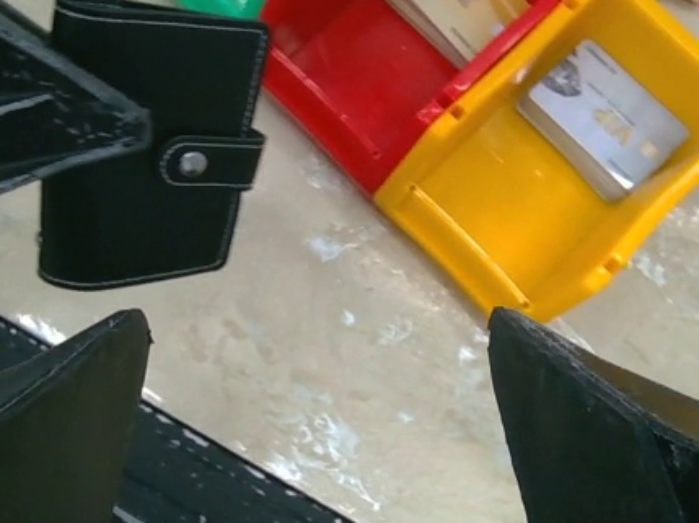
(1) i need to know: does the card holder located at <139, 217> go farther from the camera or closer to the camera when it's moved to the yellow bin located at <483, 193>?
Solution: farther
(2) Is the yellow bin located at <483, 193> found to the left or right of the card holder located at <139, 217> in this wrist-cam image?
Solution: right
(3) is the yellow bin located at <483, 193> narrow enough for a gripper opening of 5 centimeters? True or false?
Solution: false
